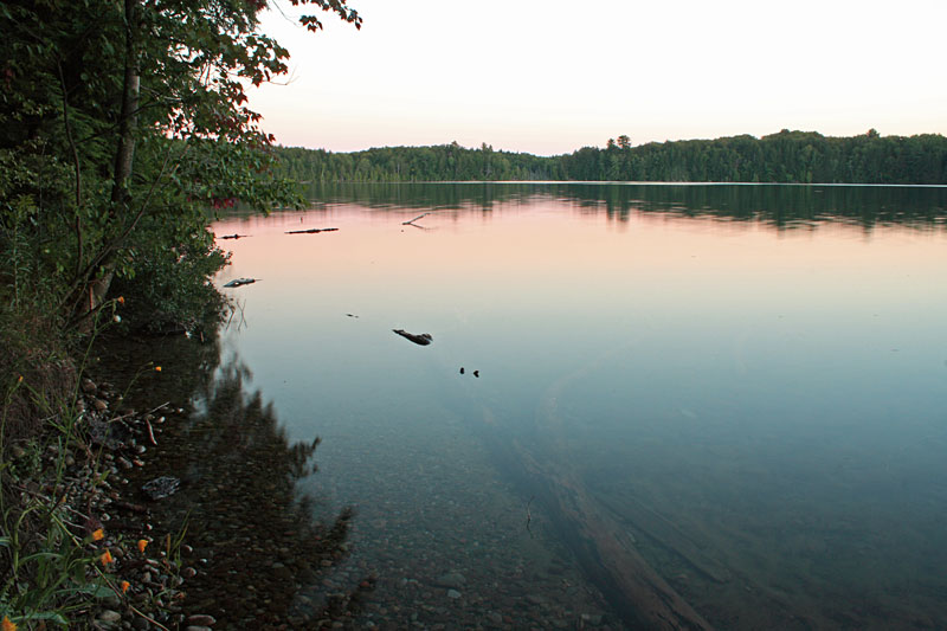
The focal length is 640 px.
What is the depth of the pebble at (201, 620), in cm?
477.1
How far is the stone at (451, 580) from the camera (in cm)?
567.6
